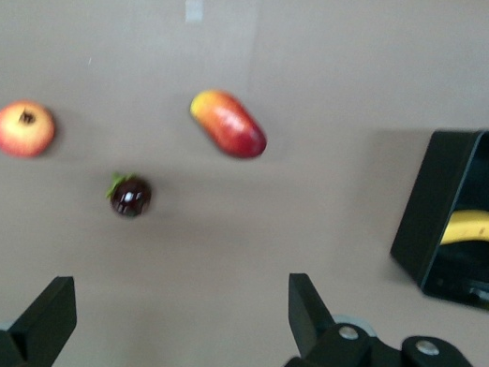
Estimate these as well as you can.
Query: What's the approach-axis offset to the long red-yellow mango-like fruit at <219, 113> from the fingertips? Roughly is fine. Spell it out.
Result: three hundred thirty-nine millimetres
Query: how far the small dark glossy fruit at <130, 191> from gripper fingers
Roughly is fine. Spell it out.
Result: three hundred sixty-three millimetres
Query: Lateral shift needed to align the end effector with the long red-yellow mango-like fruit at <219, 113>? Roughly is fine. Spell it out.
Result: right twenty-seven millimetres
Query: need the TCP aimed at the long red-yellow mango-like fruit at <219, 113>, camera frame up or down?
Result: up
Query: how far to strafe and how far to raise or lower to aim at the apple at <23, 124>
Roughly is fine. Spell it out.
Result: left two hundred twenty-nine millimetres, then up sixty-four millimetres
Query: What's the approach-axis offset to the apple at <23, 124> from the fingertips? Roughly is fine. Spell it out.
Result: three hundred thirteen millimetres
